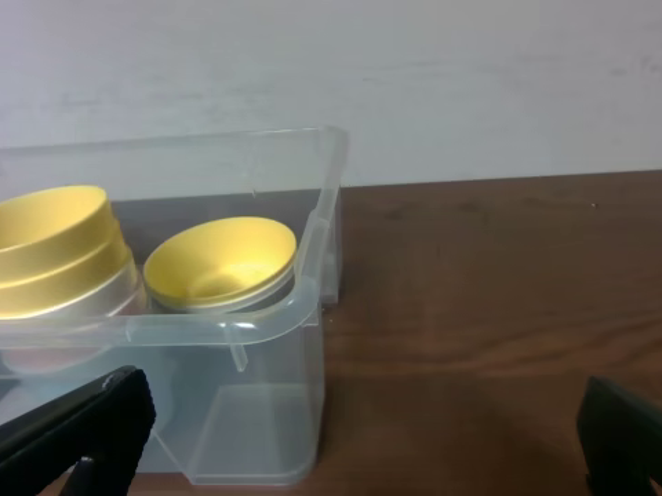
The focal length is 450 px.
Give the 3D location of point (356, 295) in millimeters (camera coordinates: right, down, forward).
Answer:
(24, 43, 408)

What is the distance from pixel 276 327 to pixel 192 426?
9.6 centimetres

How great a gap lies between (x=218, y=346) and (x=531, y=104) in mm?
506

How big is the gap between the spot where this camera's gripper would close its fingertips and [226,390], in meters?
0.13

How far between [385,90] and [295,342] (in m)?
0.43

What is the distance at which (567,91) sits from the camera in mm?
523

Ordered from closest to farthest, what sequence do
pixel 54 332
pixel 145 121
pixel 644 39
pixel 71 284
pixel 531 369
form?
pixel 54 332 → pixel 71 284 → pixel 531 369 → pixel 644 39 → pixel 145 121

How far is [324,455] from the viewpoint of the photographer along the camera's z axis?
0.27 m

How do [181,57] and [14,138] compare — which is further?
[14,138]

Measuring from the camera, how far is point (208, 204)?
443mm

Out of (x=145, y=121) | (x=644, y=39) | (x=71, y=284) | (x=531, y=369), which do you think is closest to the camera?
(x=71, y=284)

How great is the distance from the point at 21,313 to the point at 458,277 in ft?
1.08

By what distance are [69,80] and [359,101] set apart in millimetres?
362

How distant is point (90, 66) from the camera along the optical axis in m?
0.56

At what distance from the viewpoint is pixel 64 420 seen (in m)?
0.08

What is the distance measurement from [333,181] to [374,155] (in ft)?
1.01

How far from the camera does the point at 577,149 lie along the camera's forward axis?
56.0cm

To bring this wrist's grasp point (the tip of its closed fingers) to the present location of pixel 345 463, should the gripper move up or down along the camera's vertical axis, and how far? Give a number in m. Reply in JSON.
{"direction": "down", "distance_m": 0.094}

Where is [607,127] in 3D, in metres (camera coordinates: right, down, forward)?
(0.350, -0.153, 0.541)

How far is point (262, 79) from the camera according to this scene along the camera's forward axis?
549 mm

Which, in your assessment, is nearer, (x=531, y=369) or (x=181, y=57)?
(x=531, y=369)

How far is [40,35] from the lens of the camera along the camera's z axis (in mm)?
548

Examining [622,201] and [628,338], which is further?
[622,201]

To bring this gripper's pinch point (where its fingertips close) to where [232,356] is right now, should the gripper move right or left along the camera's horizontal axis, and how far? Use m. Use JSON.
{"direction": "left", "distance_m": 0.046}

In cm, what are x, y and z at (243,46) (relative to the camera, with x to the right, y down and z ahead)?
(-10.2, -23.8, 53.1)

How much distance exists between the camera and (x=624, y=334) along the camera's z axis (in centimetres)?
32.4

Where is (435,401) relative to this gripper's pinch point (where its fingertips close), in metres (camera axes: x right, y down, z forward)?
(0.064, 0.068, 0.200)
